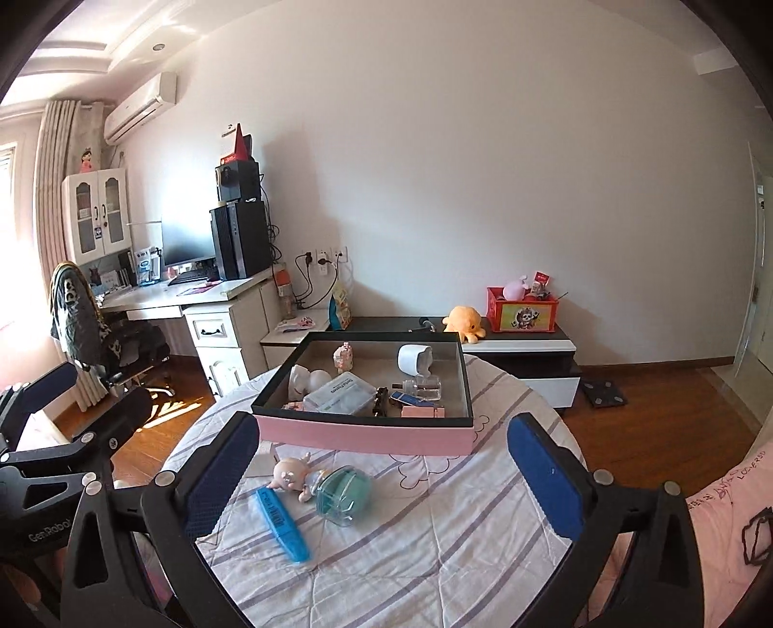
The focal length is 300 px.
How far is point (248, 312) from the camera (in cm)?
127.4
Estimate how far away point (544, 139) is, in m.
1.134
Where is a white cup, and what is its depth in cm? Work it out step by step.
Position in the image: (414, 358)
Edge pixels: (397, 360), (432, 360)
Size in pixels = 432 − 397 = 35 px
Actual size ≈ 5.9 cm
Depth = focal length × actual size ÷ size in pixels = 300 × 5.9 ÷ 35 = 50.6 cm
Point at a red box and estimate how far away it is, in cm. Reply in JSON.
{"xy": [530, 315], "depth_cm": 129.4}
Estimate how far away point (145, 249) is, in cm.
171.2
